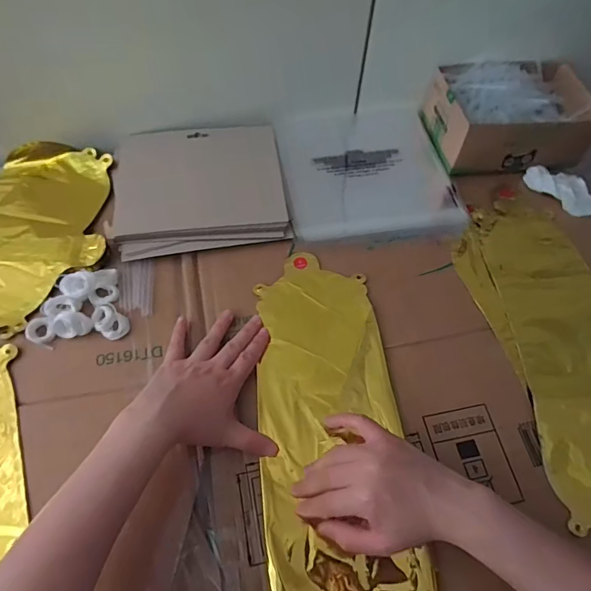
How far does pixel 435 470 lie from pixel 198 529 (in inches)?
8.03

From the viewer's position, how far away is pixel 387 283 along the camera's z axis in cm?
46.9

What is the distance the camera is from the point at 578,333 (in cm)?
45.0

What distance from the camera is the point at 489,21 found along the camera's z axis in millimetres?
708

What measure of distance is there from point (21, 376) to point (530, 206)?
0.60 meters

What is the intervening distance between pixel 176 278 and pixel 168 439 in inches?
7.93

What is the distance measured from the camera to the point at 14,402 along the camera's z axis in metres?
0.39

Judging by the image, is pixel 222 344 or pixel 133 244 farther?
pixel 133 244

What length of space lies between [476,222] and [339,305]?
0.21 metres

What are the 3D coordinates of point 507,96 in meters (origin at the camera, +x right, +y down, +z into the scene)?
(0.257, -0.236, 0.525)

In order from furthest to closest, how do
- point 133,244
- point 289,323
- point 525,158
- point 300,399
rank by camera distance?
1. point 525,158
2. point 133,244
3. point 289,323
4. point 300,399

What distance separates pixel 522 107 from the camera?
53.6 cm

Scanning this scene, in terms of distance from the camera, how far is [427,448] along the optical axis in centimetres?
37.7

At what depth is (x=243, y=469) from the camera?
36.5 cm

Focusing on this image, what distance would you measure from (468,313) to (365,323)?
115 millimetres

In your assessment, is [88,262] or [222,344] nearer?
[222,344]

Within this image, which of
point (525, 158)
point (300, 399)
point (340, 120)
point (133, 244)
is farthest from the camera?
point (340, 120)

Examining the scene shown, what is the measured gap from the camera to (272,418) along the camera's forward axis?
387 mm

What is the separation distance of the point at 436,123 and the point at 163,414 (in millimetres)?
503

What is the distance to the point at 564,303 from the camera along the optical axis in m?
0.46

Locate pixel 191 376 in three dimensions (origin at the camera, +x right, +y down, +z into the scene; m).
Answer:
(-0.092, 0.073, 0.367)

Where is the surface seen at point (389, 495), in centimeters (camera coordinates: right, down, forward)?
(6.9, 14.8, 29.5)

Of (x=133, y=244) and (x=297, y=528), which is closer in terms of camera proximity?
(x=297, y=528)
